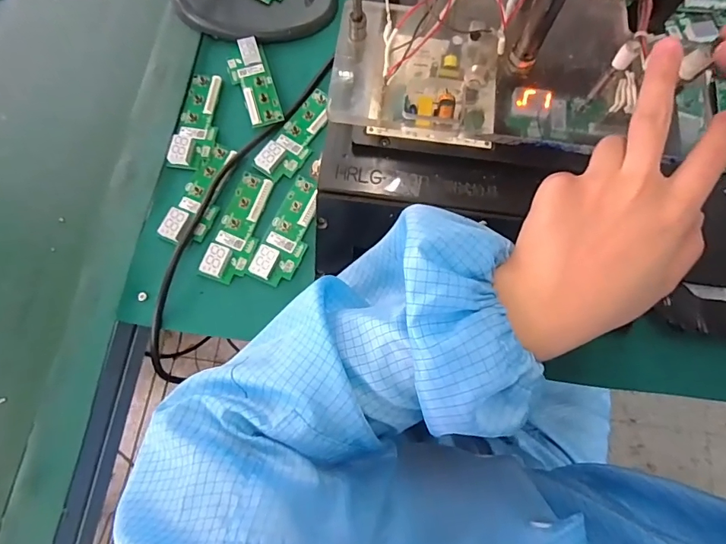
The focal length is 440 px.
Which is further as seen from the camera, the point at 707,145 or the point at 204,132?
the point at 204,132

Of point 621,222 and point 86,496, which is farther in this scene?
point 86,496

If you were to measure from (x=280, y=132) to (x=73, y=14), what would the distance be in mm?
260

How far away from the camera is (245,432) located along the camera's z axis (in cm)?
26.1

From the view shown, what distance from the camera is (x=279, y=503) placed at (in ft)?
0.725

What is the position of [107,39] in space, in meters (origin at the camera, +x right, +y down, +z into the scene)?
(-0.256, -0.236, 0.433)

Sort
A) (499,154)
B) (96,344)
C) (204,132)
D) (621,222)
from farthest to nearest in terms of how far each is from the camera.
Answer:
(204,132)
(96,344)
(499,154)
(621,222)

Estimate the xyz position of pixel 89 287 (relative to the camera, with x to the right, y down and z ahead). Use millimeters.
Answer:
(-226, 11, 373)

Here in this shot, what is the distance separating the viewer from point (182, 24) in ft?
1.426

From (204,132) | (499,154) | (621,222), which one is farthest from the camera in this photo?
(204,132)

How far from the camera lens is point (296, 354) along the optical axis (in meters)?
0.257

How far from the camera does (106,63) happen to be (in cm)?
42.6

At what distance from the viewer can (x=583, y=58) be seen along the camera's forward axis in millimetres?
292

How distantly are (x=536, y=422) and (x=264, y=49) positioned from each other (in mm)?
505

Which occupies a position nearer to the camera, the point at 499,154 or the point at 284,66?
the point at 499,154

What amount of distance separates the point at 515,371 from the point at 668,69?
0.593 feet

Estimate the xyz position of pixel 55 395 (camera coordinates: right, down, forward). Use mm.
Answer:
(-239, 94, 358)

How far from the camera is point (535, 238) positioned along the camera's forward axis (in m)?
0.231

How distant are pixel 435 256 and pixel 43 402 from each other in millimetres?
338

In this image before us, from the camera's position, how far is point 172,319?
0.369 meters

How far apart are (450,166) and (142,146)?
286mm

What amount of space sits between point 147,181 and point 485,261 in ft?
1.052

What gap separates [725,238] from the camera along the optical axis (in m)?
0.369
